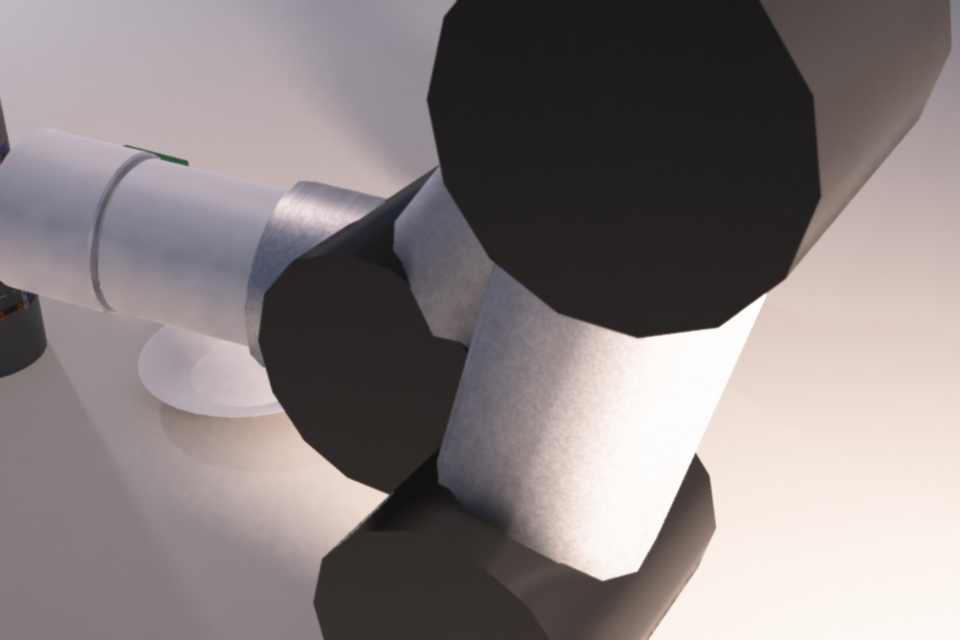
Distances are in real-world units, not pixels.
What's the straight distance from point (152, 118) over to point (827, 186)? Tell me briefly. -> Roughly 102 centimeters.
What's the straight distance from point (684, 486) over to point (865, 249)? Tell me briefly. -> Roughly 59 centimeters.
What's the straight distance from point (710, 95) over to point (312, 626)? Tell me briefly. -> Roughly 44 centimeters.
Verify: point (139, 446) has smaller depth from the camera than point (865, 249). Return a boolean. -> true
I need to know which is nearer the camera, point (312, 626) or point (710, 95). Tell me briefly. -> Looks like point (710, 95).
camera to point (684, 486) distance pls
Tell me briefly. -> Depth: 48 centimeters.
Find the depth of point (827, 186). Tell me briefly. -> Somewhere near 30 centimeters.
